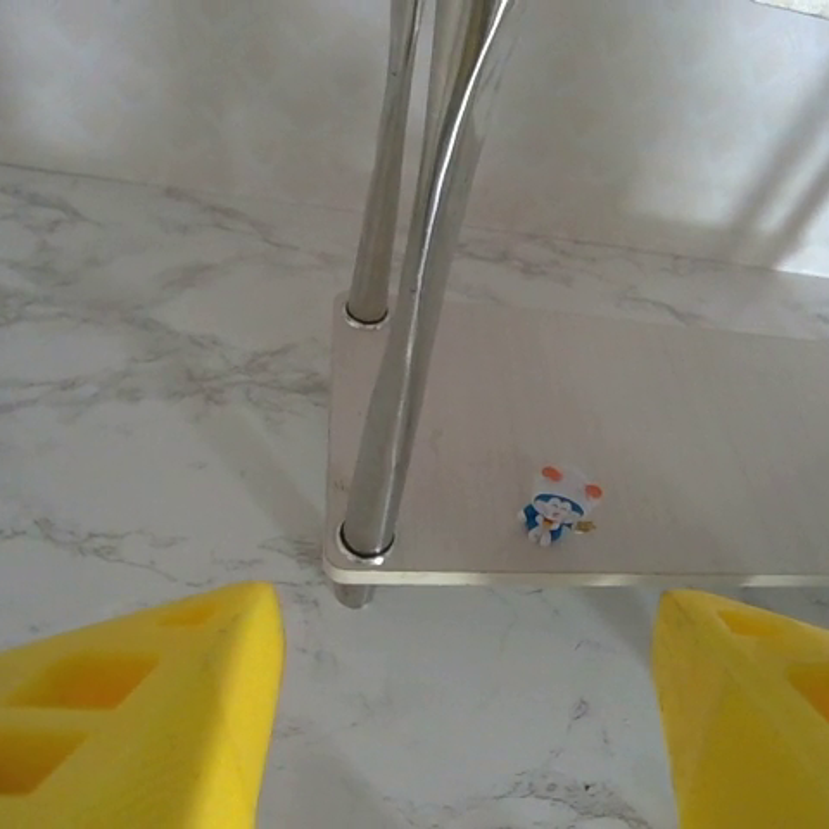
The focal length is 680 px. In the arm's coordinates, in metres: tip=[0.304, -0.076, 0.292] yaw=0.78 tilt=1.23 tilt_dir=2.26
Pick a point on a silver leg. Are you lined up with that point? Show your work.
Silver leg: at (475, 30)
Where the gripper would land if lowered vertically: below the picture
Error right in the picture ~ -0.008 m
Error up in the picture ~ 0.120 m
Picture right, in the arm's axes = (cos(yaw), sin(yaw)) = (cos(0.78), sin(0.78)) = (0.711, 0.703)
Picture up, in the arm's axes = (-sin(yaw), cos(yaw)) = (-0.703, 0.711)
Move = error right * picture right + error up * picture up = -0.008 * (0.711, 0.703) + 0.120 * (-0.703, 0.711) = (-0.090, 0.080) m
Goal = tip + move = (0.304, -0.076) + (-0.090, 0.080) = (0.214, 0.004) m
Length of the move = sqrt((-0.090)**2 + 0.080**2) = 0.120 m
Lined up (within 0.02 m)? 0.120 >= 0.02, so no
